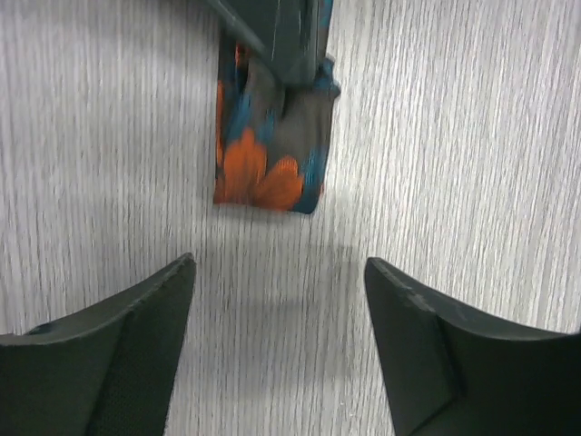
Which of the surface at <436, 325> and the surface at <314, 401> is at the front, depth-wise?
The surface at <436, 325> is closer to the camera.
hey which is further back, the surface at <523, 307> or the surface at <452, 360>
That's the surface at <523, 307>.
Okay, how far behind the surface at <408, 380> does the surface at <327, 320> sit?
It's 6.5 centimeters deeper.
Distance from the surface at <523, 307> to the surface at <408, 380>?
I'd say 11.4 centimeters.
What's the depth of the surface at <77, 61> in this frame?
Estimated at 13.7 centimeters.
